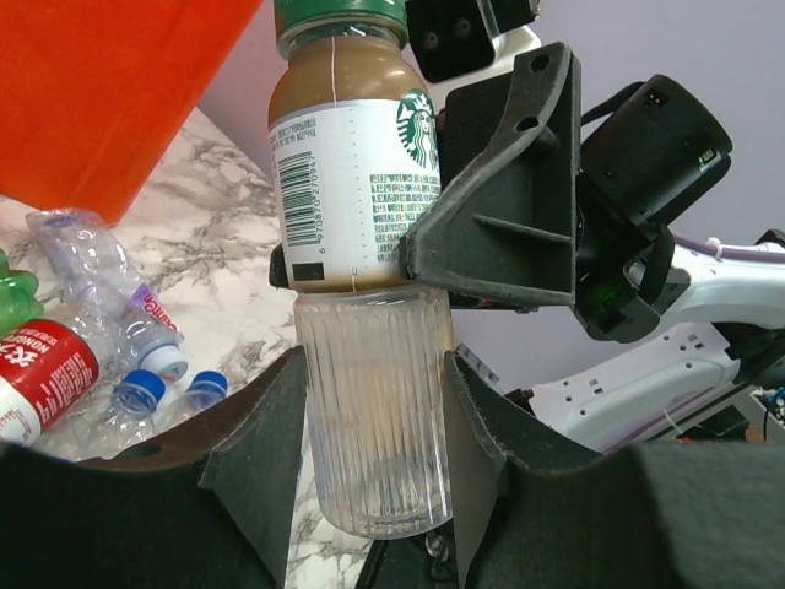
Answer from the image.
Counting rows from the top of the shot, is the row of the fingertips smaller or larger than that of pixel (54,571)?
smaller

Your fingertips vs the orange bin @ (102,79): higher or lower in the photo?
lower

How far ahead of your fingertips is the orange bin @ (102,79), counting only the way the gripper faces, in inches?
11.1 inches

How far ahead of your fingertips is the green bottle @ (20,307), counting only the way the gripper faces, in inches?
4.4 inches

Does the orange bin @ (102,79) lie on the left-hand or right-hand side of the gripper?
left

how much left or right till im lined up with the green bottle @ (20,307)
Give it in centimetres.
23.5 centimetres left

